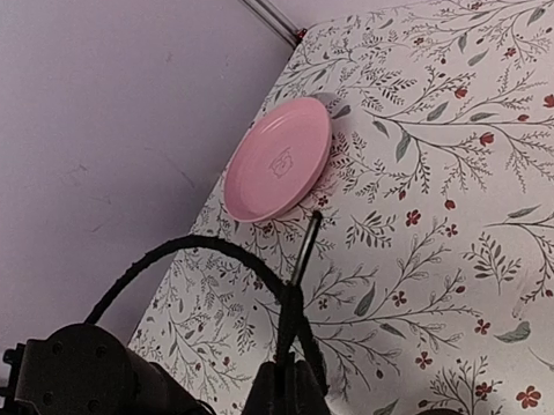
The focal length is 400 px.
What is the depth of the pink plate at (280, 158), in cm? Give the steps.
Real size ≈ 19.3 cm
Edges: (228, 211), (327, 112)
Size in pixels = √((327 - 228)² + (211 - 112)²) = 140 px
Distance from the camera = focal length × real size / size in pixels = 400 × 19.3 / 140 = 55.1 cm
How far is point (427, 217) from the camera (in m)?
0.35
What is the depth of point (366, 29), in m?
0.59
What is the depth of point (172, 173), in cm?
70.2
